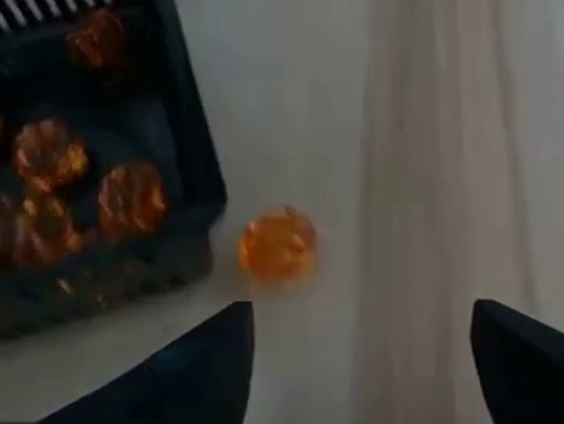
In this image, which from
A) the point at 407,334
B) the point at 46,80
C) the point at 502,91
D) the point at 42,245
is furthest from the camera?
the point at 46,80

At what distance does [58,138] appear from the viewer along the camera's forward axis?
18.0cm

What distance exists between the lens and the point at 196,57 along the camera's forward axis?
20.2 centimetres

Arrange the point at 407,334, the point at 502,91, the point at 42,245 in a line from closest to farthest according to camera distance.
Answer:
1. the point at 407,334
2. the point at 42,245
3. the point at 502,91

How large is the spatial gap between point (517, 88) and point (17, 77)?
7.55 inches

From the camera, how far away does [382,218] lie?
15.8cm

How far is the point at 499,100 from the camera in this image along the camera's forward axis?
0.178 meters

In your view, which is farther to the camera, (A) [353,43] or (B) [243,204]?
(A) [353,43]

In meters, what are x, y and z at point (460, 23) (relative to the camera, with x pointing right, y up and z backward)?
(0.072, 0.076, -0.199)

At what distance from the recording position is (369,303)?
14.4 centimetres

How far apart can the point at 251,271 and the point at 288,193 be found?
3.1cm

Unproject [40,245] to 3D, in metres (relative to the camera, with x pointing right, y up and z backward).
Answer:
(-0.075, -0.011, -0.159)

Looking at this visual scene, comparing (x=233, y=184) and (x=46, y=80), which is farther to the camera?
(x=46, y=80)

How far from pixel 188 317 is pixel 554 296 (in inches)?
4.26

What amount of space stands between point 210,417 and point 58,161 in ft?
0.423

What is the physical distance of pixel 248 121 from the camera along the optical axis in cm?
18.3

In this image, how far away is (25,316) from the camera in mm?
139

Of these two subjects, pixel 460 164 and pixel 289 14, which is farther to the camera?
pixel 289 14

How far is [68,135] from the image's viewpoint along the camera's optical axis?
0.182m

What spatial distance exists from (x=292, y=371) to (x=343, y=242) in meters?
0.043

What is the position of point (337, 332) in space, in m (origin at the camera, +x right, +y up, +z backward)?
(0.016, -0.035, -0.141)

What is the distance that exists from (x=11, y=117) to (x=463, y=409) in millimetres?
186

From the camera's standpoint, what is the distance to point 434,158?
0.550 ft
